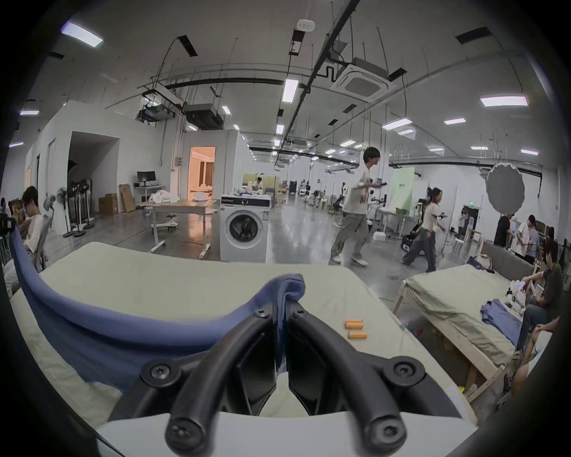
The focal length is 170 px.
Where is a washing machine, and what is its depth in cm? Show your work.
Location: (244, 214)
Opposite edges: (220, 227), (267, 228)
Size in the image = sqrt((267 - 220)^2 + (228 - 227)^2) = 47 px
True size ≈ 58.0 cm
Depth = focal length * true size / size in the image = 170 * 58.0 / 47 = 209.8 cm
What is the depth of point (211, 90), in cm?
550.9
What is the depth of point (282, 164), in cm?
782.8
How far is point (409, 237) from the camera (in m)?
3.199
